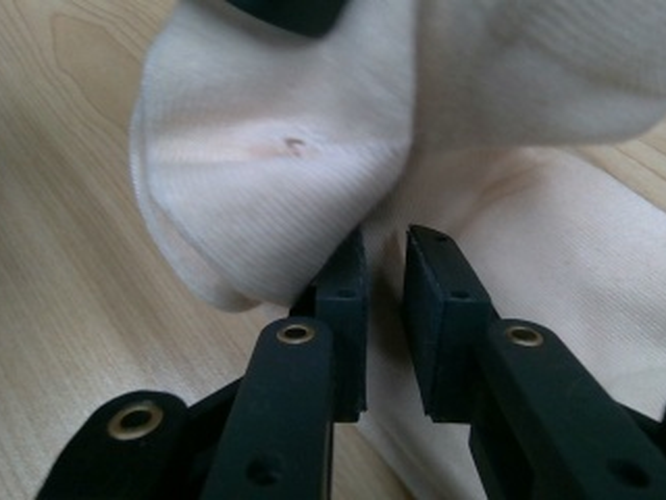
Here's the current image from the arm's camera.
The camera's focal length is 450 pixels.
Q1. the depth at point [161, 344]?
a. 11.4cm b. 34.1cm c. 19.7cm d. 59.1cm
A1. a

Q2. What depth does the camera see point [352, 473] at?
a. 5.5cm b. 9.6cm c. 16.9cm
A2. b

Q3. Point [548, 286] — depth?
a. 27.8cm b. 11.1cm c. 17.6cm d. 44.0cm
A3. b

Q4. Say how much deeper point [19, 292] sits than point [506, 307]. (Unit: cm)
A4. 2.2cm

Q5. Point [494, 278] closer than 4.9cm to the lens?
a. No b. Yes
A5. a

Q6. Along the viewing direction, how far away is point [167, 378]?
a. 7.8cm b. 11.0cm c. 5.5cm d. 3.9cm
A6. b

